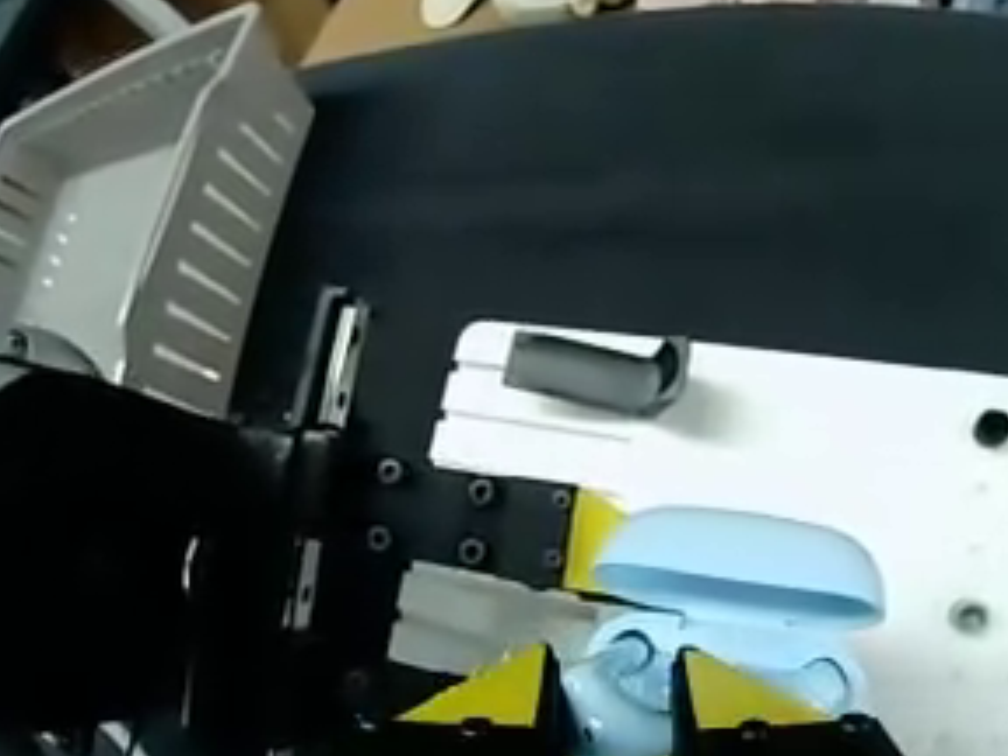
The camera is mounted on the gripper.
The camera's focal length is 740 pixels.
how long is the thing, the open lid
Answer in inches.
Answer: 1.7 inches.
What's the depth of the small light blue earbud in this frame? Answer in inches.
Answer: 3.9 inches.
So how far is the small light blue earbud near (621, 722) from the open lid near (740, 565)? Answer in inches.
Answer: 1.2 inches.
